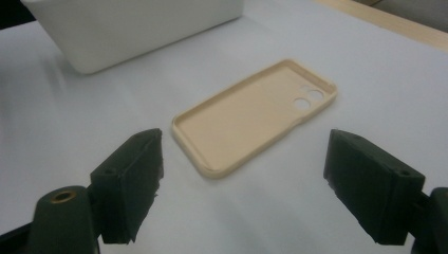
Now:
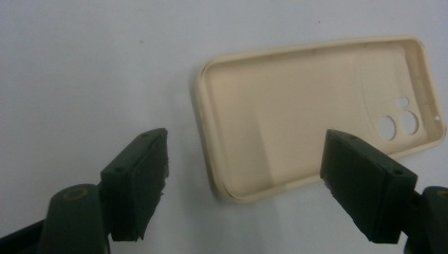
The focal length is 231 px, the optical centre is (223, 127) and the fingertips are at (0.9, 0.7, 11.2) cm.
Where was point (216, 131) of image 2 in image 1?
[194, 148]
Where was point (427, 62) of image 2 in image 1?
[302, 64]
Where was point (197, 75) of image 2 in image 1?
[171, 126]
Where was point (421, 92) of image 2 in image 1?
[312, 79]
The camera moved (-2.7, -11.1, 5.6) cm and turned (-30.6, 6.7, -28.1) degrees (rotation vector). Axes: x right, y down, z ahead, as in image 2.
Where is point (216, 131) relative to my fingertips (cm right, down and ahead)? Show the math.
Match in image 1: (194, 148)
Lens distortion: small
With the camera's turn undone = (194, 148) rotated by (30.6, -6.7, 28.1) degrees = (187, -6)
Disparity in y = -6 - 131 = -137 px
Pixels from centre = -6 - 127 = -133 px
Depth = (focal length * move down - pixels from centre * move ahead) / disparity = (231 * (-11.1) - (-133) * 5.6) / (-137) = (-2564.1 - (-744.8)) / (-137) = -1819.3 / (-137) = 13.3 cm
Right of the camera = (x - centre x) * depth / focal length = (216 - 223) * 13.3 / 231 = -0.4 cm
Down from the camera = (y - centre y) * depth / focal length = (131 - 127) * 13.3 / 231 = 0.2 cm
From the fingertips = (right, down, depth) - fingertips = (-0.4, 0.2, 13.3) - (0.9, 0.7, 11.2) = (-1.3, -0.5, 2.1) cm
If I closed now, would that point be between the fingertips? no
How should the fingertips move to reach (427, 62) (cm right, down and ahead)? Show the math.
Match in image 1: (302, 64)
Lens distortion: small
With the camera's turn undone = (302, 64) rotated by (30.6, -6.7, 28.1) degrees = (351, -37)
Disparity in y = -37 - 62 = -99 px
Pixels from centre = -37 - 127 = -164 px
Depth = (focal length * move down - pixels from centre * move ahead) / disparity = (231 * (-11.1) - (-164) * 5.6) / (-99) = (-2564.1 - (-918.4)) / (-99) = -1645.7 / (-99) = 16.6 cm
Right of the camera = (x - centre x) * depth / focal length = (427 - 223) * 16.6 / 231 = 14.7 cm
Down from the camera = (y - centre y) * depth / focal length = (62 - 127) * 16.6 / 231 = -4.7 cm
From the fingertips = (right, down, depth) - fingertips = (14.7, -4.7, 16.6) - (0.9, 0.7, 11.2) = (13.8, -5.4, 5.4) cm
If I closed now, would that point be between the fingertips? no
